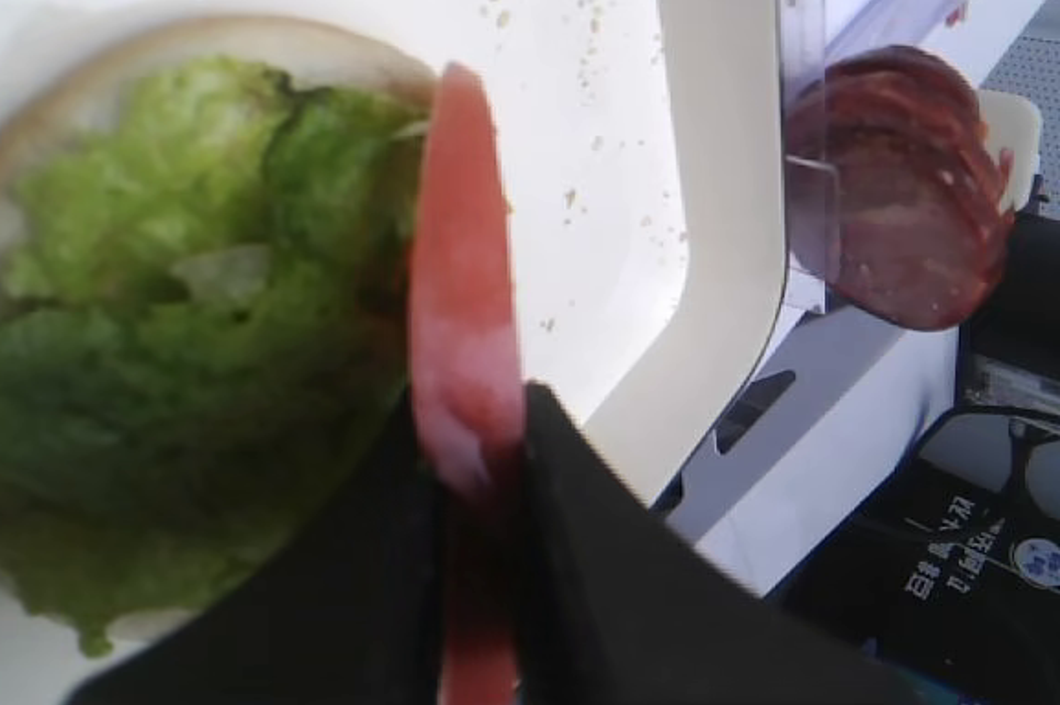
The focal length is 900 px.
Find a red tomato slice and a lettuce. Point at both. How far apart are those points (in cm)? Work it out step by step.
Red tomato slice: pixel (460, 285), depth ≈ 9.9 cm
Lettuce: pixel (158, 338), depth ≈ 10.4 cm
Difference in the image plane ≈ 3.5 cm
Depth difference = 10.4 − 9.9 = 0.5 cm
Total distance = √(difference in the image plane² + depth difference²) = √(3.5² + 0.5²) = 3.5 cm
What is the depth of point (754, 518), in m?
0.458
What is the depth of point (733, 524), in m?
0.457
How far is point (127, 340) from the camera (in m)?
0.103
